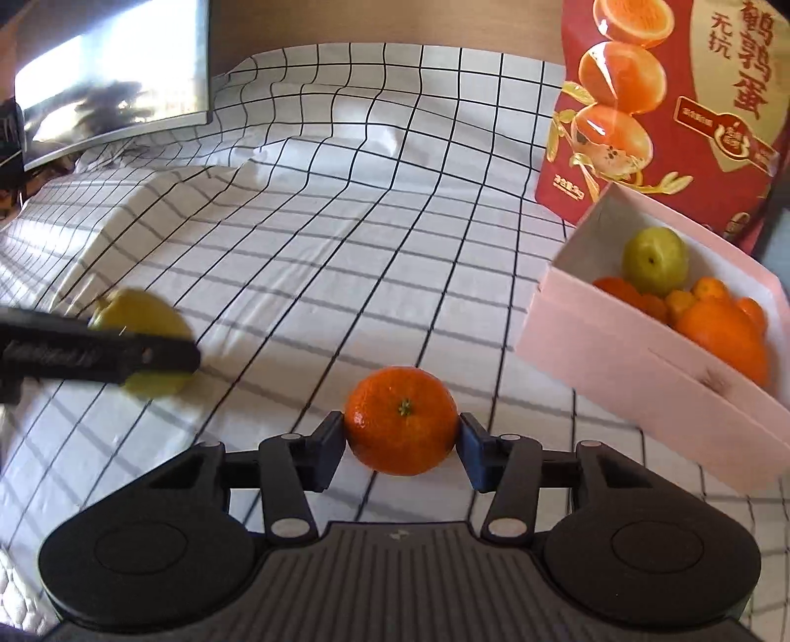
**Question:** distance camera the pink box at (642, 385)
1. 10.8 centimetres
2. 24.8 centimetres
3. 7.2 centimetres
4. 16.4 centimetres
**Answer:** 4. 16.4 centimetres

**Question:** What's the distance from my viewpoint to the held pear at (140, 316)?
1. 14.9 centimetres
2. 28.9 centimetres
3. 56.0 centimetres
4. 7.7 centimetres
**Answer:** 1. 14.9 centimetres

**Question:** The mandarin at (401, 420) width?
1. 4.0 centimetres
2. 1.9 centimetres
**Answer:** 1. 4.0 centimetres

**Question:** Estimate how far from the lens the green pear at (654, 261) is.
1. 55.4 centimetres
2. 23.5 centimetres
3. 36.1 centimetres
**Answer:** 2. 23.5 centimetres

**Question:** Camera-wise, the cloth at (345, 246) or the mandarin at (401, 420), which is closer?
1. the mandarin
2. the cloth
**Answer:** 1. the mandarin

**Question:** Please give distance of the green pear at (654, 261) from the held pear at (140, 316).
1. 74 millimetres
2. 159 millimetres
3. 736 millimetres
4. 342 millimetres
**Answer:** 4. 342 millimetres

